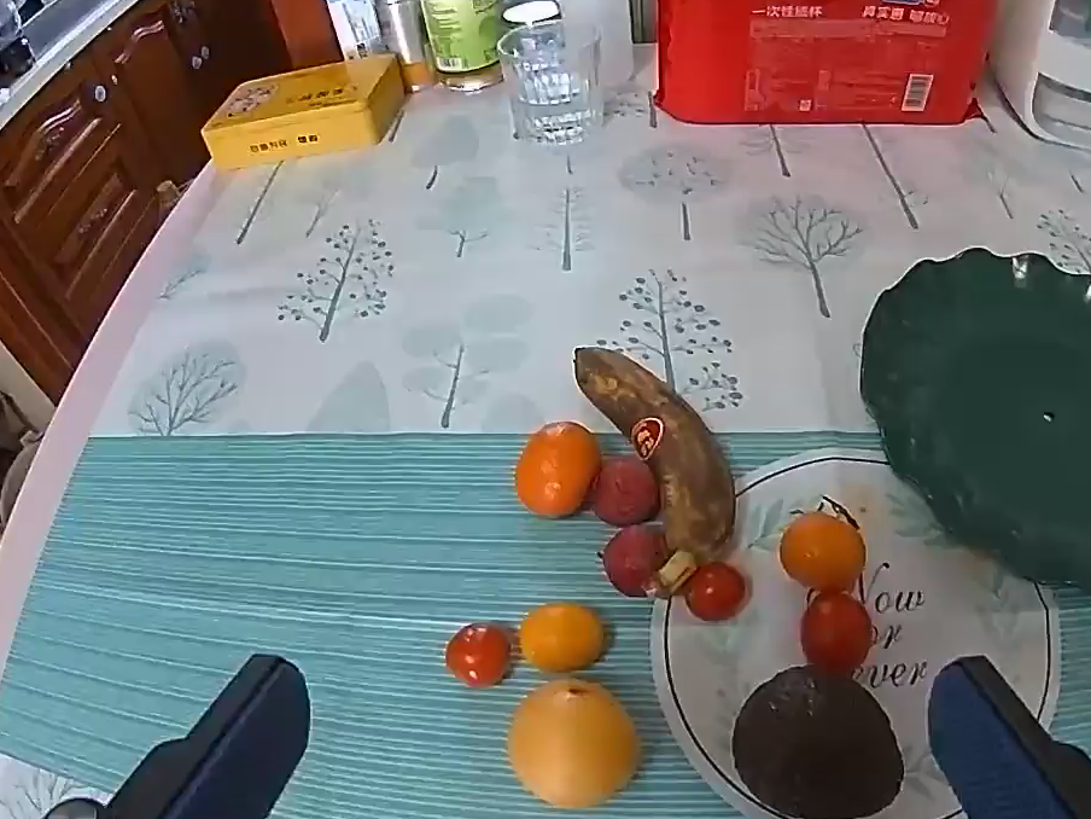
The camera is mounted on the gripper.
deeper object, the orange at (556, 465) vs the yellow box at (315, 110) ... The yellow box
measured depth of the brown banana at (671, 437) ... 14 in
